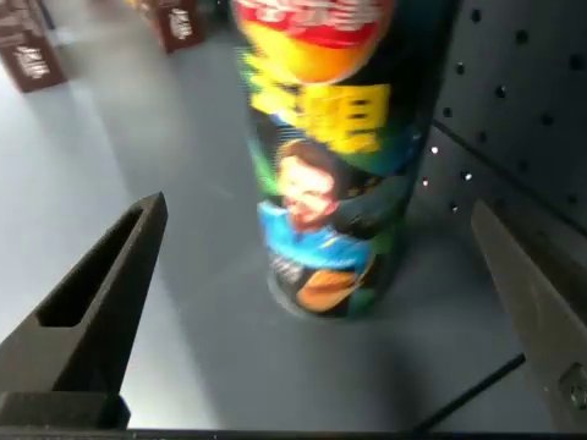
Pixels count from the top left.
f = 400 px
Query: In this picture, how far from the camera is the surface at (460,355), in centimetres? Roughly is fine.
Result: Around 22 centimetres
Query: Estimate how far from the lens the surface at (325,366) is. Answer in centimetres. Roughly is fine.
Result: Around 22 centimetres
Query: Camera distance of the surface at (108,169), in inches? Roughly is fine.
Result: Around 13 inches
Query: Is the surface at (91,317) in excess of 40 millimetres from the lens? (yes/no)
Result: Yes
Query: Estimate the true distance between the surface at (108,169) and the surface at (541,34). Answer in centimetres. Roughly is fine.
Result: Around 30 centimetres
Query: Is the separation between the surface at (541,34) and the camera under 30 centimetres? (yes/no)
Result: Yes
